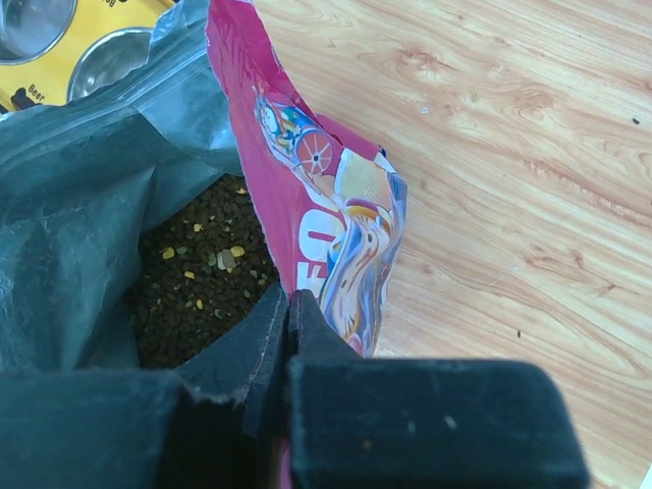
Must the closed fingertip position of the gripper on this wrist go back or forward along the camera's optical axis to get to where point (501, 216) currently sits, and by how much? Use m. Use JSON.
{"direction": "forward", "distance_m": 0.280}

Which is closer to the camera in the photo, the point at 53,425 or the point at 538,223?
the point at 53,425

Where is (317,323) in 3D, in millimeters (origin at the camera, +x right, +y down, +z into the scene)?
(-2, 19, 107)

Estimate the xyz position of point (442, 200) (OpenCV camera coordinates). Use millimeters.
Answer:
(114, -44, 433)

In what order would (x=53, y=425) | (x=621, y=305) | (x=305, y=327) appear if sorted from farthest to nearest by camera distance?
(x=621, y=305) → (x=305, y=327) → (x=53, y=425)

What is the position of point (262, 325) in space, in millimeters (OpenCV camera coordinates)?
(-15, 19, 105)

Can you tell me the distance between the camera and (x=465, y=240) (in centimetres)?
43.1

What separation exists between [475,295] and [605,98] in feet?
0.738

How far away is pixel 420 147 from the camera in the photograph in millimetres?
435

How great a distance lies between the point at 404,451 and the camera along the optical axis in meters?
0.030

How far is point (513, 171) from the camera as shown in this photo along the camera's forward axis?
0.428m

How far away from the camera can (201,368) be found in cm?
8.0

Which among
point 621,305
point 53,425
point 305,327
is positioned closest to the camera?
point 53,425

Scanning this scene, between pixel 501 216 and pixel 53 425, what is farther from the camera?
pixel 501 216

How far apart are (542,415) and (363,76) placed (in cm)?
44.7

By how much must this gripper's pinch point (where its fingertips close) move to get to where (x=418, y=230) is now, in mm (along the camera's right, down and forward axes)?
(102, -31, 285)

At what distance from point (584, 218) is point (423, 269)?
0.158 m

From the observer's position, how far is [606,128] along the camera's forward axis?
0.422 m

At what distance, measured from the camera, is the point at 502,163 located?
429 mm

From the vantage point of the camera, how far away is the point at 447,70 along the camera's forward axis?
0.434 m

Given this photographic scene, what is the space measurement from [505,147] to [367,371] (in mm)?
443

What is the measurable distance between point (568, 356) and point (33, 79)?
587 mm

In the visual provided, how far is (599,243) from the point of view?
422 mm

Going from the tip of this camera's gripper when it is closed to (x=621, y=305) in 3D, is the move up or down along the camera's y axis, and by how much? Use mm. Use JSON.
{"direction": "down", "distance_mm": 40}

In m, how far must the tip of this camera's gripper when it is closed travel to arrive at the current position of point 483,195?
0.332

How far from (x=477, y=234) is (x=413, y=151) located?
0.337ft

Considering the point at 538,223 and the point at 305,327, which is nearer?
the point at 305,327
